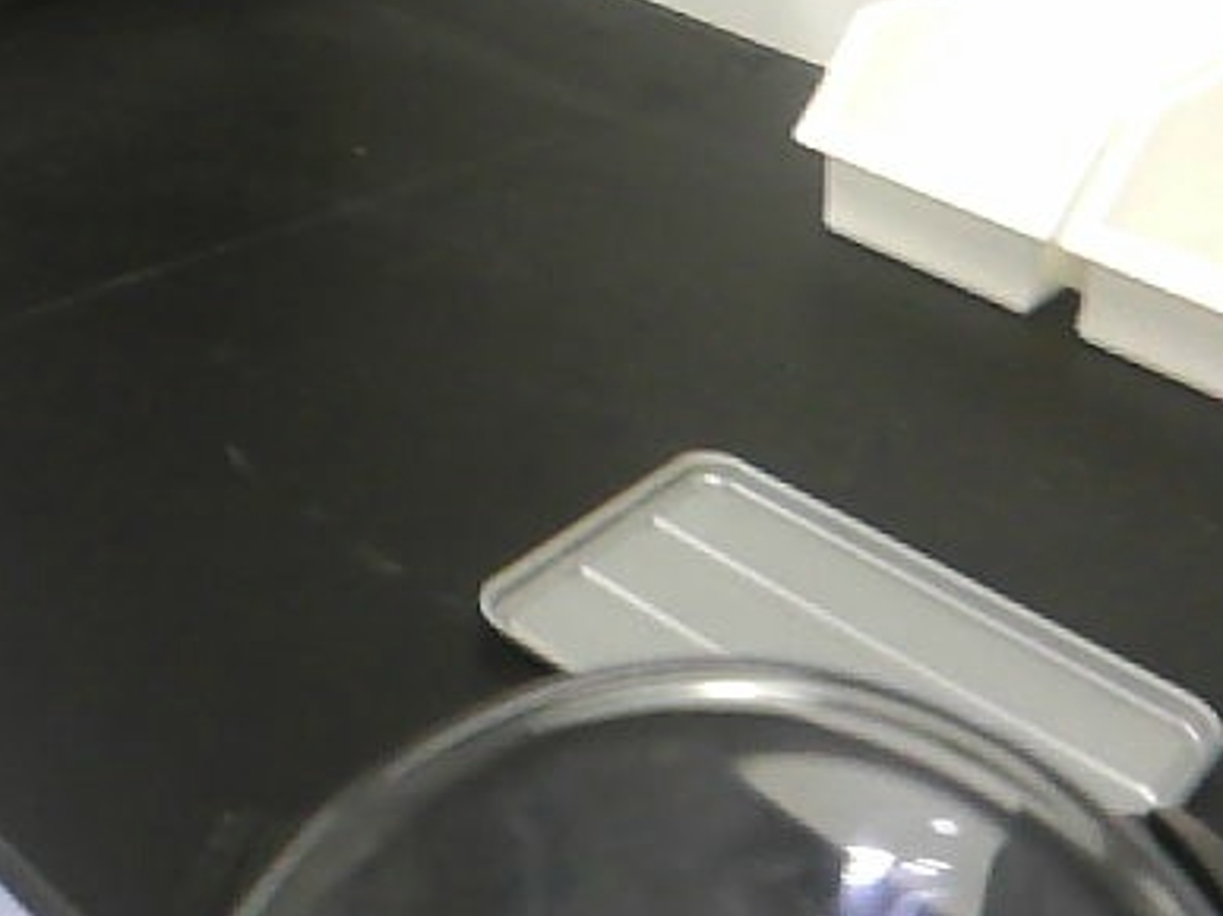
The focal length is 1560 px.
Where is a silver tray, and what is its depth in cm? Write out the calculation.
Position in the image: (709, 557)
Opposite edges: (554, 538), (1215, 712)
Size in the image = √((1215 - 554)² + (712 - 538)²) = 684 px
True size ≈ 24.7 cm
Depth = focal length × true size / size in the image = 1560 × 24.7 / 684 = 56.3 cm
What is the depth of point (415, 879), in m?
0.107
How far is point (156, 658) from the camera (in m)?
0.534
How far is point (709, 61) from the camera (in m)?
1.049
